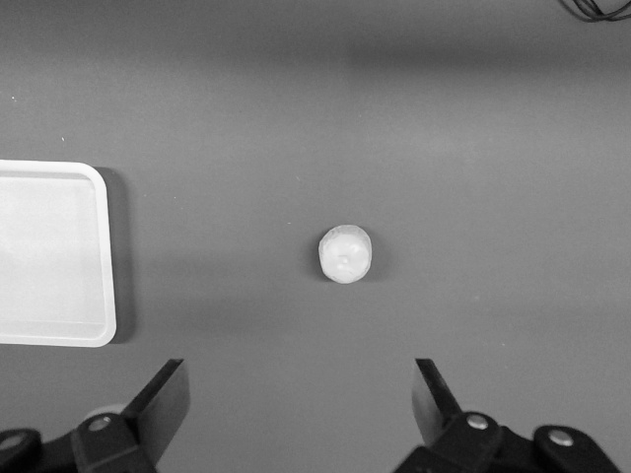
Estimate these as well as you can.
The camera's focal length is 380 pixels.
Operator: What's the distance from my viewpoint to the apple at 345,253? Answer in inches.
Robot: 18.4 inches or so.
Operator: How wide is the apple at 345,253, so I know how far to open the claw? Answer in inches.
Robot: That'd be about 2.6 inches.
